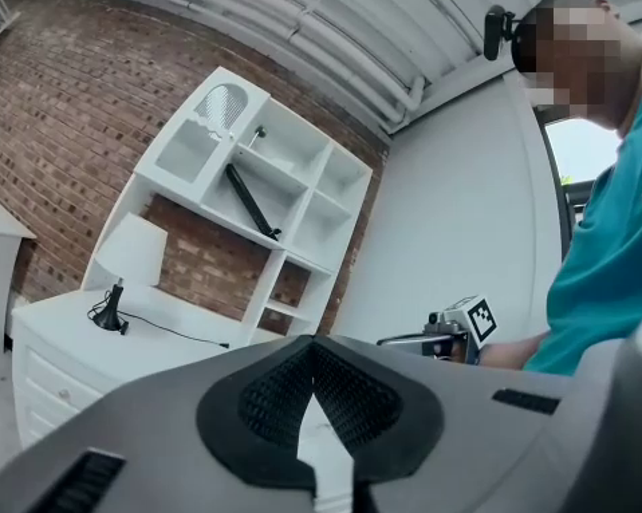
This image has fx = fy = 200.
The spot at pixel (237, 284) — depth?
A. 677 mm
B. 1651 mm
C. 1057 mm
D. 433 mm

C

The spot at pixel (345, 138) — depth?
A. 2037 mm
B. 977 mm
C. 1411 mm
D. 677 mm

C

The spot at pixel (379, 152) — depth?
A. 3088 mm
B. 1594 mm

B

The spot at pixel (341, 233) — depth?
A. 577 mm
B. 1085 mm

B

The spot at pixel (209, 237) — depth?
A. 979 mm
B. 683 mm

A

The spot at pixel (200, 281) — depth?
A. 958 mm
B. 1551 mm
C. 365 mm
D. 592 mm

A

